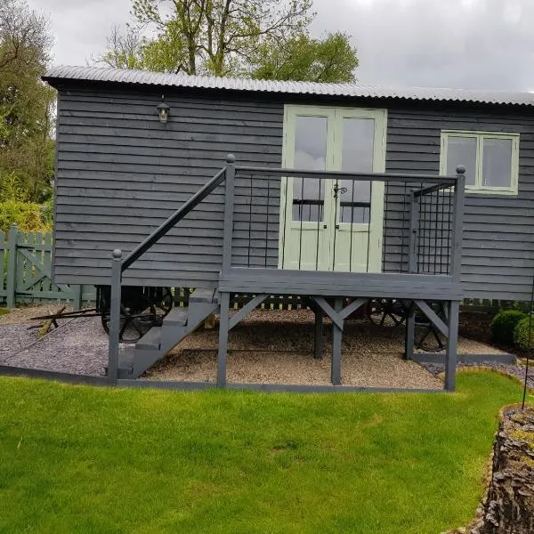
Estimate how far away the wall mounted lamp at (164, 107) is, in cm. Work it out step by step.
Edges: (161, 95), (166, 123)
True span ≈ 38.8 cm
Apparent span = √((166 − 161)² + (123 − 95)²) = 28 px
Focal length ≈ 510 px
Distance = focal length × true span ÷ apparent span = 510 × 38.8 ÷ 28 = 706.7 cm
